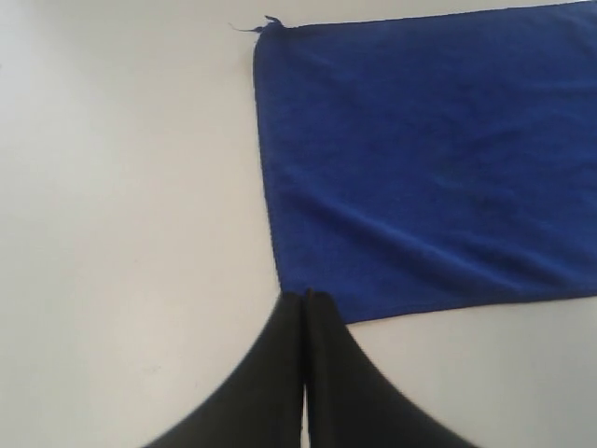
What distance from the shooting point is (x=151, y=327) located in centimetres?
33.7

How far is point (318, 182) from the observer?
38.4 cm

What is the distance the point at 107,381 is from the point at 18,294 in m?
0.100

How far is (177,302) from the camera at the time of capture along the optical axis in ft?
1.132

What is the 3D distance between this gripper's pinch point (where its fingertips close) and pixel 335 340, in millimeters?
30

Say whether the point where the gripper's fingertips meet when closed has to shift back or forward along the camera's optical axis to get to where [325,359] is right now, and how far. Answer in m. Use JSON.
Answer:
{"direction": "back", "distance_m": 0.036}

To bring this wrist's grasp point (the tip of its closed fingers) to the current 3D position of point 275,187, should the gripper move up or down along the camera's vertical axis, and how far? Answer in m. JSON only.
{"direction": "up", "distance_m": 0.045}

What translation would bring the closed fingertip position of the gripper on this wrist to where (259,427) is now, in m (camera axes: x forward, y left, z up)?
(-0.056, 0.007, 0.001)

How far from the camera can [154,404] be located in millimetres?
315

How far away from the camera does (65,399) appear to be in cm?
31.7

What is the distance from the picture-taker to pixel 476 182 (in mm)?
380

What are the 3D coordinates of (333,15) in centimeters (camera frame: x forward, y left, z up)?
(46.7, -3.7, 19.0)

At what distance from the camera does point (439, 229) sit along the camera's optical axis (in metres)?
0.364

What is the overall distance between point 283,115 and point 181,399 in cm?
24.5

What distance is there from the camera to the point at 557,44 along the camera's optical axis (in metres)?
0.428

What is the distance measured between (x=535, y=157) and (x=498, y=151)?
0.096 feet

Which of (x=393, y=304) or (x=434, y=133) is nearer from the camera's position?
(x=393, y=304)

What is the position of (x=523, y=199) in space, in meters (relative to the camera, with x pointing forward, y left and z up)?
(0.372, -0.182, 0.003)

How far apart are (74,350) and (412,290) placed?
0.248 meters

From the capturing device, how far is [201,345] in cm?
33.2

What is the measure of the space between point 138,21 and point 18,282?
27.5 centimetres

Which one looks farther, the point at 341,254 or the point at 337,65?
the point at 337,65

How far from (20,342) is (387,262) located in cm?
27.4

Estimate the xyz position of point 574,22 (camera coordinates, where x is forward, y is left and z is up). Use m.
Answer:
(0.442, -0.264, 0.172)

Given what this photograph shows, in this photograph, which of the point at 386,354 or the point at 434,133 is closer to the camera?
the point at 386,354
